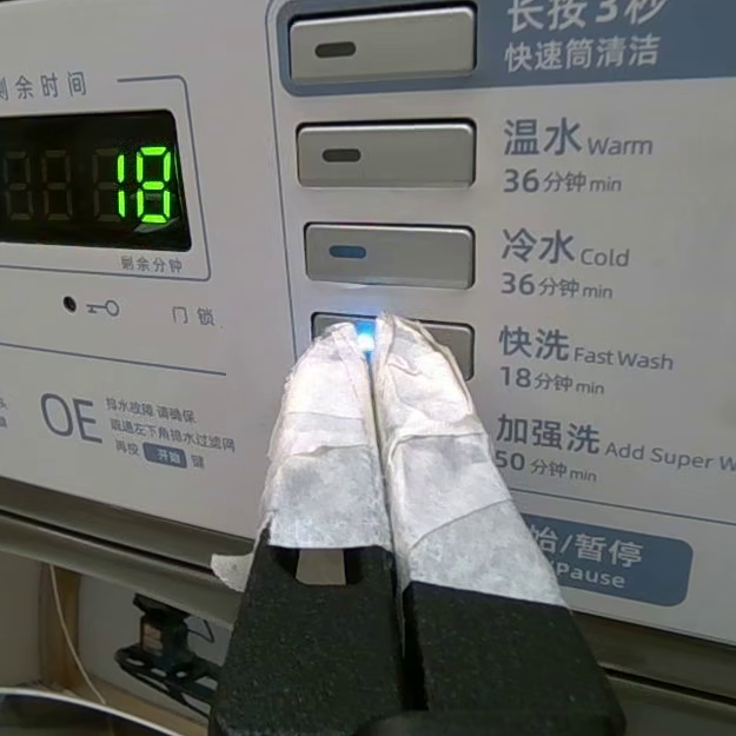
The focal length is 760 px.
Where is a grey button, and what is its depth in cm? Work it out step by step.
Pixel: (392, 45)
Endpoints: (290, 51), (475, 39)
Span in pixels = sqrt((475 - 290)^2 + (51 - 39)^2) = 185 px
Real span ≈ 3.1 cm
Depth = focal length * real span / span in pixels = 760 * 3.1 / 185 = 12.7 cm
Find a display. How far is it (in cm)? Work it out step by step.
Pixel: (63, 177)
Endpoints: (44, 117), (49, 243)
Span in pixels = sqrt((49 - 44)^2 + (243 - 117)^2) = 126 px
Real span ≈ 2.6 cm
Depth = focal length * real span / span in pixels = 760 * 2.6 / 126 = 15.7 cm
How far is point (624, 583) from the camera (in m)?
0.136
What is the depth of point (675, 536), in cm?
12.9
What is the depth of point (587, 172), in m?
0.113
